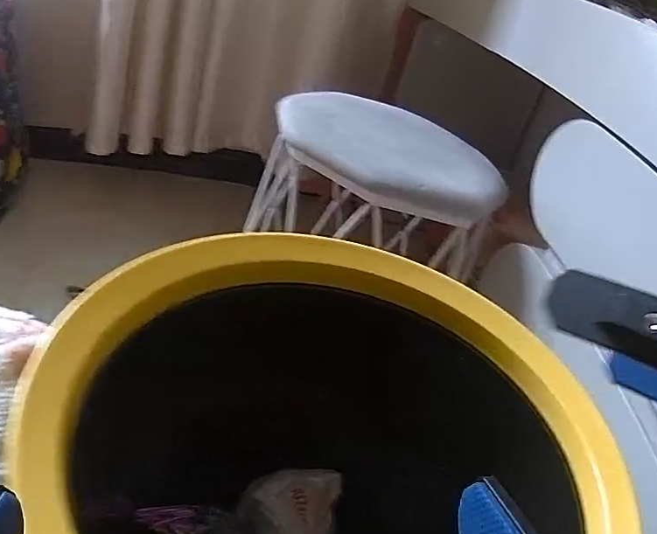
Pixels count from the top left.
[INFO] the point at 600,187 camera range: 58 centimetres
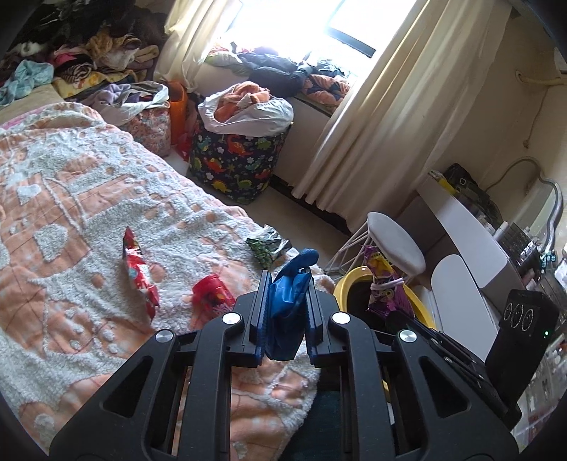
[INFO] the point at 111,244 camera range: 19 centimetres
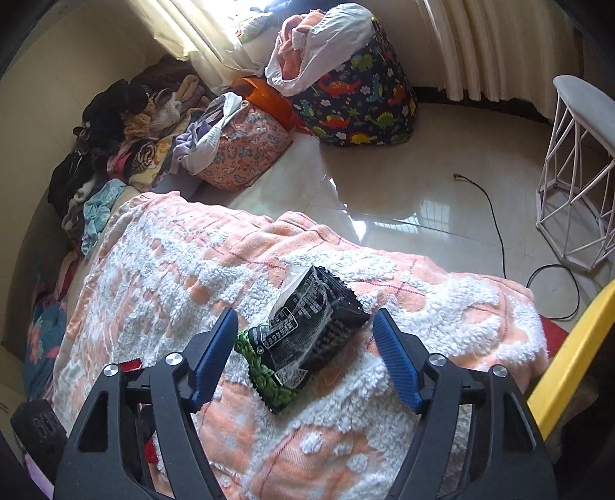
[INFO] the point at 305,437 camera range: 9 centimetres
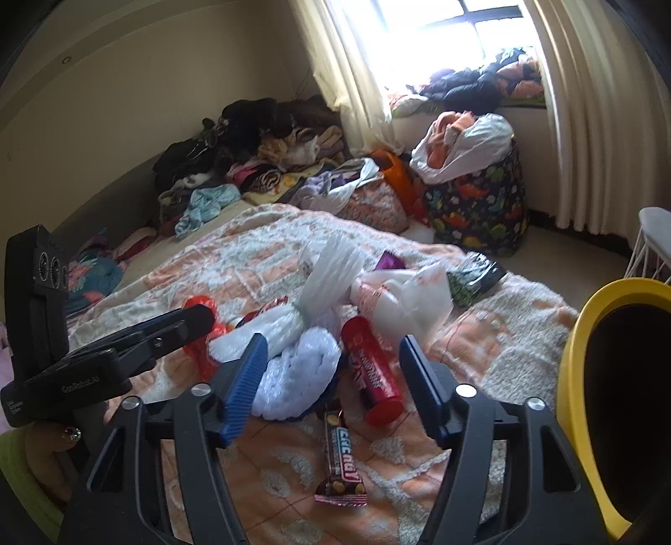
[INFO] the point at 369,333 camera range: 20 centimetres
